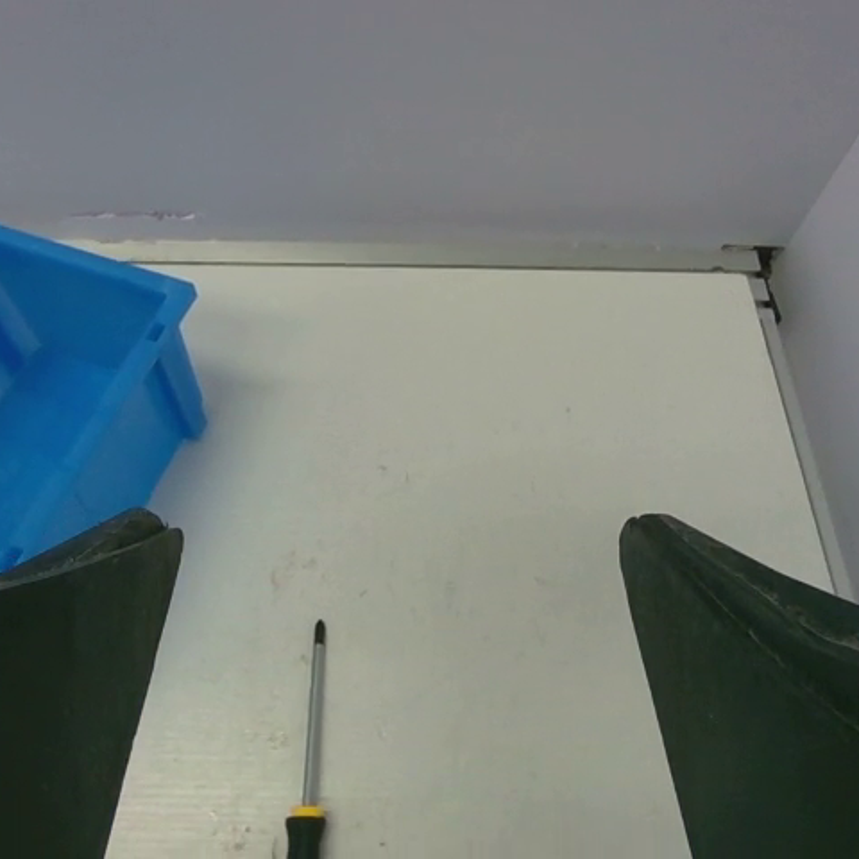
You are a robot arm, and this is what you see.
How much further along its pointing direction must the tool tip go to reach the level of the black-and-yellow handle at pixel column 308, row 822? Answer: 1.5 cm
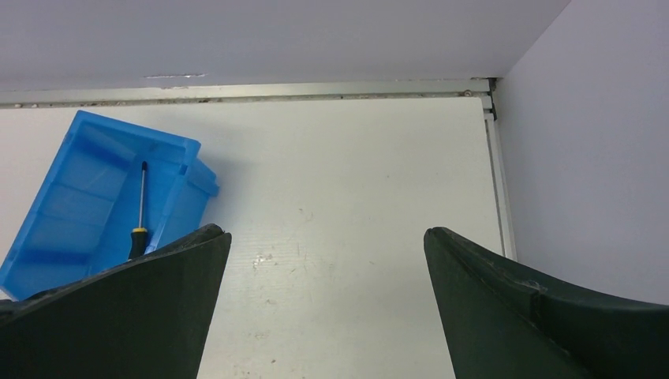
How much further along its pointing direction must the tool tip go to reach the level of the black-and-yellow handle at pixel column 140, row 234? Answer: 16.4 cm
